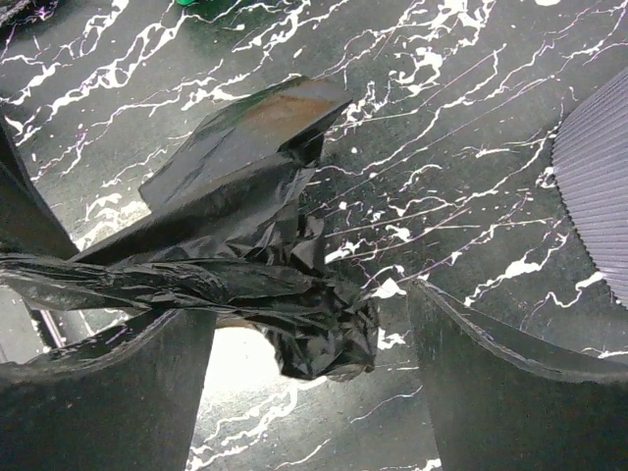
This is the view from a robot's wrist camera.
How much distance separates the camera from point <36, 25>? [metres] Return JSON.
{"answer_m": 0.369}
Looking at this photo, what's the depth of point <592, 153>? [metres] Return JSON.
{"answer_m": 0.258}
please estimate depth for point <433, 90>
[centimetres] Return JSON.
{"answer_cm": 32.9}
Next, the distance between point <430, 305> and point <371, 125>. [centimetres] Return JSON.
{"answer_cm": 24.6}
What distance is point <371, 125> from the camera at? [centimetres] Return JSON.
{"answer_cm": 33.3}
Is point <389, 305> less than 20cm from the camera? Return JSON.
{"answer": false}
